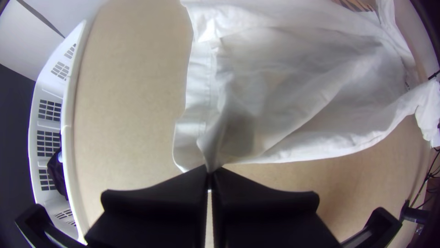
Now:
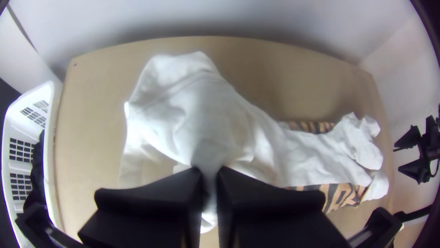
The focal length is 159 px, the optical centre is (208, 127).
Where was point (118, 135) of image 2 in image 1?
[141, 14]
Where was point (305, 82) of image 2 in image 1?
out of view
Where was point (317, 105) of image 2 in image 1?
out of view
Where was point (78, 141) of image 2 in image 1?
[105, 35]
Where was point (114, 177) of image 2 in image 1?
[134, 37]
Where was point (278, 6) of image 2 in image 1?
out of view
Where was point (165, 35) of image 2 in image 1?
out of view
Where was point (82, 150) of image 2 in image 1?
[108, 38]
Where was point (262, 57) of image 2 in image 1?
out of view
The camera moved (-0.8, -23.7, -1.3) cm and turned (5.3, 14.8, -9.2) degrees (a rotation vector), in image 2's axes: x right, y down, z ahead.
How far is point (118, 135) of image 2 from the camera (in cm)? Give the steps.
Match in image 1: (141, 14)
Lens distortion: too large to triangulate
Depth ~ 22.7 cm
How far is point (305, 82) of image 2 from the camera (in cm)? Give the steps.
Match in image 1: out of view, so can't triangulate
Depth ~ 31.0 cm
